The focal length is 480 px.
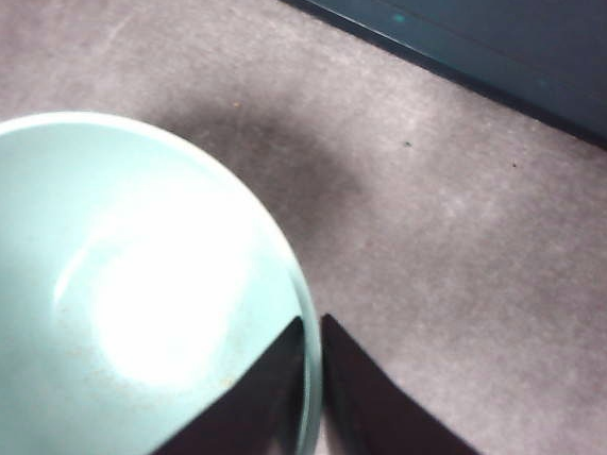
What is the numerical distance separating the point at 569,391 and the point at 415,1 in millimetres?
133

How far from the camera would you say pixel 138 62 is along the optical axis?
16.8 centimetres

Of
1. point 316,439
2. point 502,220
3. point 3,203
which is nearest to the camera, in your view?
point 316,439

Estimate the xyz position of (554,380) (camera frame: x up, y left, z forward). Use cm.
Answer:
(-4.7, -7.8, 15.0)

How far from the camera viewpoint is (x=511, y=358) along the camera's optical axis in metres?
0.151

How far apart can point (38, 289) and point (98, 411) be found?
0.138 feet

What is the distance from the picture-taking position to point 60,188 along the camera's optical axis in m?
0.136

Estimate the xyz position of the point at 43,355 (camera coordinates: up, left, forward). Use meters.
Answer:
(-0.040, 0.081, 0.152)

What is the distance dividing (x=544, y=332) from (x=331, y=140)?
0.091 metres

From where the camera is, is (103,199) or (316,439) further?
(103,199)

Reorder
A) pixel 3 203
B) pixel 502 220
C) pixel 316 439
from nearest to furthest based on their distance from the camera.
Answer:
pixel 316 439
pixel 3 203
pixel 502 220

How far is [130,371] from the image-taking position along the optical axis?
15.7 centimetres

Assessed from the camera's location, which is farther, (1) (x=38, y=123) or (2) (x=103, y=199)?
(2) (x=103, y=199)

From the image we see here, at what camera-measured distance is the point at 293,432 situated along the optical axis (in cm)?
9.9

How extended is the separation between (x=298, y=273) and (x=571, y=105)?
0.105 meters

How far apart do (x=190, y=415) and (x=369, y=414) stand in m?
0.092

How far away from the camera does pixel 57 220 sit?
0.474 ft

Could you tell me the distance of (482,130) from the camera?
0.154m

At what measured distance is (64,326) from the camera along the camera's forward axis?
15.5cm

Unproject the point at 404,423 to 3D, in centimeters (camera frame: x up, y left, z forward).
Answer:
(-3.0, -1.6, 7.5)

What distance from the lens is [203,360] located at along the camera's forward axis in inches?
6.12

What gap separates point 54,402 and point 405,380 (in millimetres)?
109
